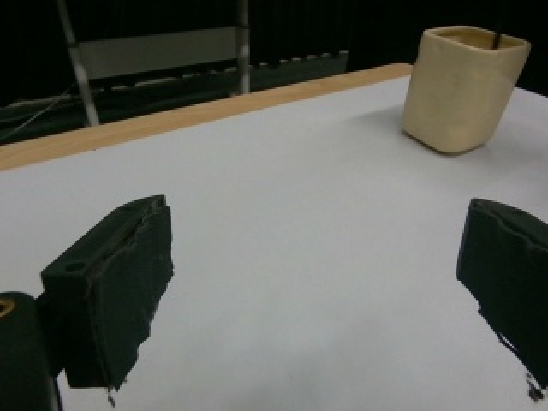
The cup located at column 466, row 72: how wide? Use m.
0.097 meters.
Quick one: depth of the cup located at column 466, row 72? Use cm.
34.3 centimeters.
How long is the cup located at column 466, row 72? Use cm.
14.0 centimeters.
